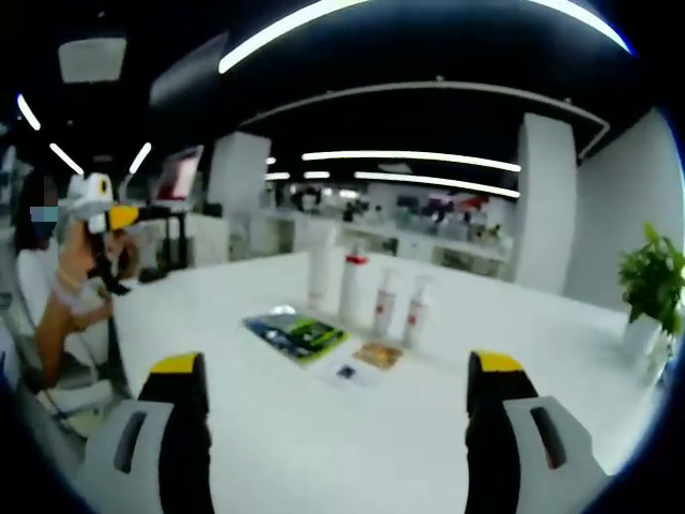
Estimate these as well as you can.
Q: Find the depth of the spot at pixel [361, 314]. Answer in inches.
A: Depth: 18.5 inches.
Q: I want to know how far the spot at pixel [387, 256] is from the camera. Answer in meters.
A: Estimated at 1.158 meters.
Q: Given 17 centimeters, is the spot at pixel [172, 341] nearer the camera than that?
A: no
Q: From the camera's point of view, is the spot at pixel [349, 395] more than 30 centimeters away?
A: no
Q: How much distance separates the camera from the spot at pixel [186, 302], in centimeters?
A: The camera is 40.2 centimeters from the spot at pixel [186, 302].
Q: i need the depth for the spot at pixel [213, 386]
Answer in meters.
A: 0.212 meters or so.
